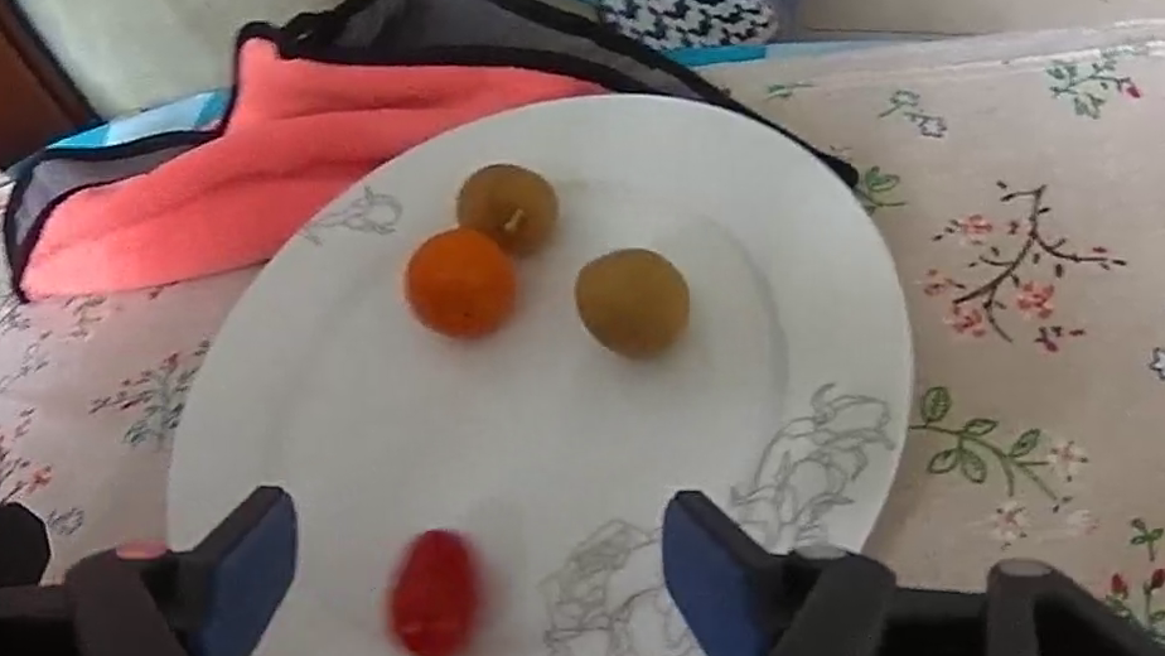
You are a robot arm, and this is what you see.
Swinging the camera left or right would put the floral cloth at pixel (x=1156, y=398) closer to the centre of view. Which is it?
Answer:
Right
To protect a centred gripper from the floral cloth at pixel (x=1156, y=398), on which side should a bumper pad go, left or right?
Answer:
Right
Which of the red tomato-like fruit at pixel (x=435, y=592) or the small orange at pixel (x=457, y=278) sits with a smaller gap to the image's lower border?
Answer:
The red tomato-like fruit
